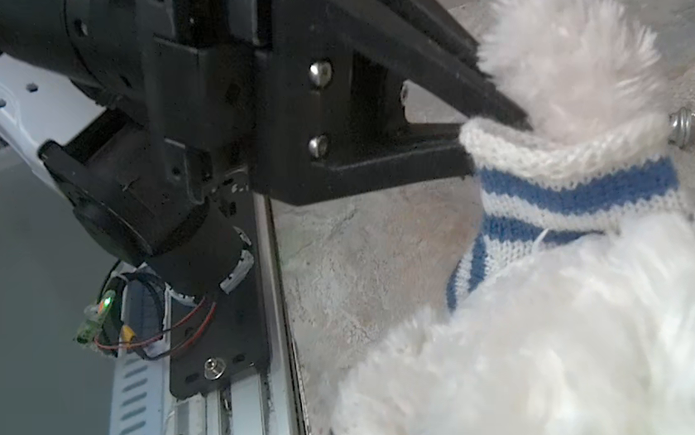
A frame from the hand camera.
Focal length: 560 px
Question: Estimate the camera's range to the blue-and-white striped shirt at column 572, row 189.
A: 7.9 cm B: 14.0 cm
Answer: B

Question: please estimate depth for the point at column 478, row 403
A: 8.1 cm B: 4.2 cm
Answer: A

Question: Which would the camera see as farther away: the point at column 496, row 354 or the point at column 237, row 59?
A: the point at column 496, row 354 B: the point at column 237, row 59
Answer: B

